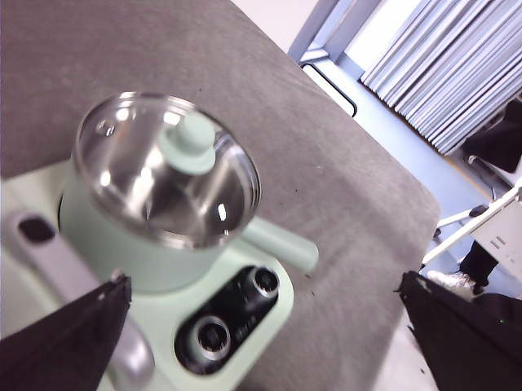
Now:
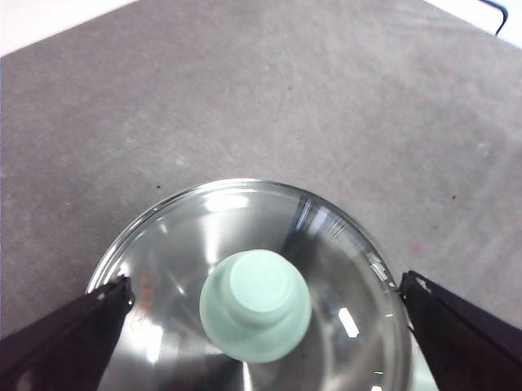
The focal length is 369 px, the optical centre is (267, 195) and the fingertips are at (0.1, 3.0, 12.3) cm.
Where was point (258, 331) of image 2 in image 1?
[190, 154]
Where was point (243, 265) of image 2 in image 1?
[191, 118]
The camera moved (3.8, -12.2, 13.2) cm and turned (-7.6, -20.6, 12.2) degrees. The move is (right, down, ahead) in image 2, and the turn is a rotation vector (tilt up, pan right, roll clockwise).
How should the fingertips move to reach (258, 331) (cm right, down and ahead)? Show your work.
Match in image 1: (190, 154)
Lens distortion: small
Without the rotation = (190, 154) rotated by (7.6, 20.6, -12.2) degrees = (311, 107)
Disparity in y = 107 - 331 = -224 px
Pixels from centre = 107 - 195 = -88 px
Depth = (focal length * move down - pixels from centre * move ahead) / disparity = (369 * (-12.2) - (-88) * 13.2) / (-224) = (-4501.8 - (-1161.6)) / (-224) = -3340.2 / (-224) = 14.9 cm
Right of the camera = (x - centre x) * depth / focal length = (258 - 267) * 14.9 / 369 = -0.4 cm
Down from the camera = (y - centre y) * depth / focal length = (331 - 195) * 14.9 / 369 = 5.5 cm
From the fingertips = (right, down, depth) - fingertips = (-0.4, 5.5, 14.9) - (0.1, 3.0, 12.3) = (-0.5, 2.5, 2.6) cm
Between the fingers? no
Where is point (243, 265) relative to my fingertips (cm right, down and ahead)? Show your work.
Match in image 1: (191, 118)
Lens distortion: small
Without the rotation = (191, 118) rotated by (7.6, 20.6, -12.2) degrees = (304, 71)
Disparity in y = 71 - 265 = -194 px
Pixels from centre = 71 - 195 = -124 px
Depth = (focal length * move down - pixels from centre * move ahead) / disparity = (369 * (-12.2) - (-124) * 13.2) / (-194) = (-4501.8 - (-1636.8)) / (-194) = -2865 / (-194) = 14.8 cm
Right of the camera = (x - centre x) * depth / focal length = (243 - 267) * 14.8 / 369 = -1.0 cm
Down from the camera = (y - centre y) * depth / focal length = (265 - 195) * 14.8 / 369 = 2.8 cm
From the fingertips = (right, down, depth) - fingertips = (-1.0, 2.8, 14.8) - (0.1, 3.0, 12.3) = (-1.1, -0.2, 2.5) cm
Between the fingers? no
